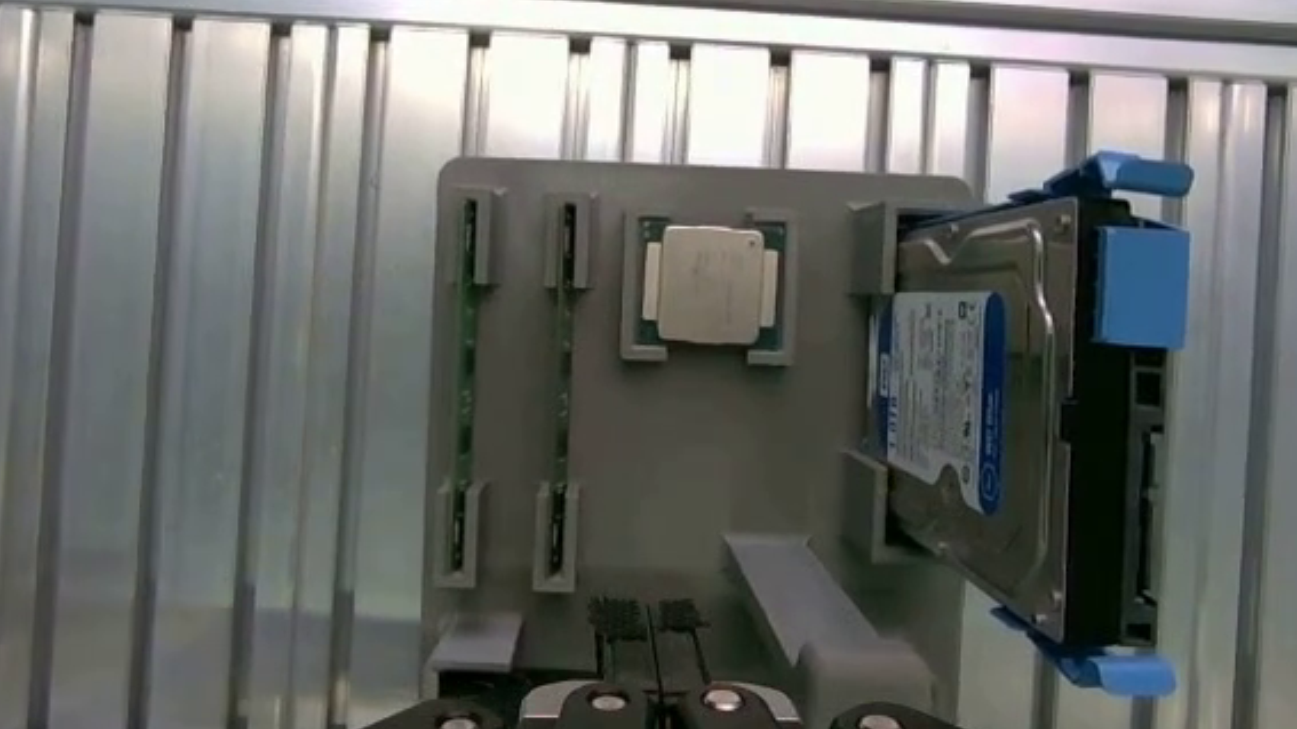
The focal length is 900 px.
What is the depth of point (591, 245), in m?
0.346
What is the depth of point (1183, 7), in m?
0.357
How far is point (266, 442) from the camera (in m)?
0.355
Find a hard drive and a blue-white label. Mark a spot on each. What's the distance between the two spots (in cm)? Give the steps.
Hard drive: pixel (1012, 405), depth ≈ 22.5 cm
Blue-white label: pixel (941, 341), depth ≈ 27.1 cm
Difference in the image plane ≈ 1.3 cm
Depth difference = 27.1 − 22.5 = 4.6 cm
Total distance = √(difference in the image plane² + depth difference²) = √(1.3² + 4.6²) = 4.8 cm
